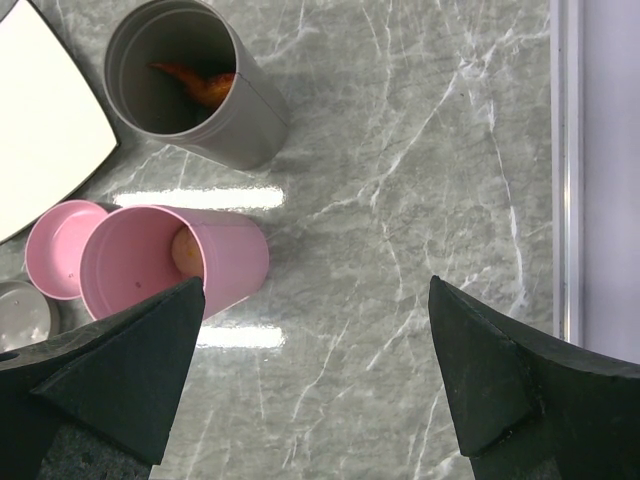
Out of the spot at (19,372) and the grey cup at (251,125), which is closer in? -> The spot at (19,372).
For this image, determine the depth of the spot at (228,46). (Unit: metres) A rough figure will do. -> 0.34 m.
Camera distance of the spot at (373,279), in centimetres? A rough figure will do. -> 42 cm.
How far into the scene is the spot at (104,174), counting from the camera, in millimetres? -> 460 mm.
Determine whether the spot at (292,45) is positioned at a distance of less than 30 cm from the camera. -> No.
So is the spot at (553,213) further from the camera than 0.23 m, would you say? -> Yes.
